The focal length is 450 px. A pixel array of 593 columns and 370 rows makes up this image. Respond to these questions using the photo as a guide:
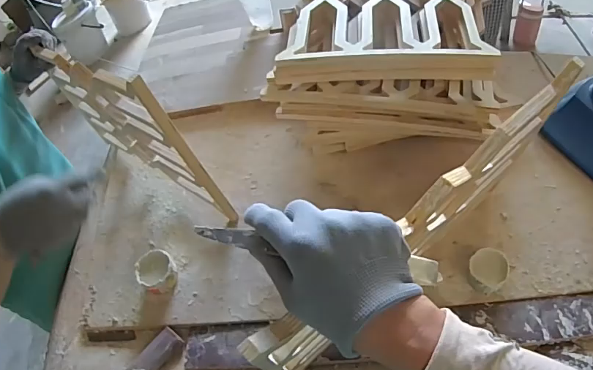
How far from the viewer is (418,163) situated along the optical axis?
2.510 ft

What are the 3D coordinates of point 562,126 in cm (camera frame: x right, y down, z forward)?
(47.4, -12.5, 71.4)

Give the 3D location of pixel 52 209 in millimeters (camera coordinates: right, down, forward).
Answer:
(-282, 16, 464)

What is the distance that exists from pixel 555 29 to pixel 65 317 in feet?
8.053

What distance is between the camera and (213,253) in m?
0.723

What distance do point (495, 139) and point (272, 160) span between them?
46.8cm

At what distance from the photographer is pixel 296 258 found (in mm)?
289

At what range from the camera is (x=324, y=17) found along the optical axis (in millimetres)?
770

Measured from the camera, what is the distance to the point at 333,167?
30.07 inches

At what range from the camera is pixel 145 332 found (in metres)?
0.677

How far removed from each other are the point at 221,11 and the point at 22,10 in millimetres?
3222

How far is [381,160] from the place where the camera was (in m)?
0.772

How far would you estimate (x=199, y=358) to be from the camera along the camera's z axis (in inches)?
24.56

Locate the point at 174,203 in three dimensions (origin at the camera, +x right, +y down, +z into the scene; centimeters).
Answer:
(-22.2, 2.9, 80.0)

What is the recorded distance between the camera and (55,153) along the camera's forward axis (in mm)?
779

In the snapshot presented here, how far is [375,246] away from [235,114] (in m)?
0.646
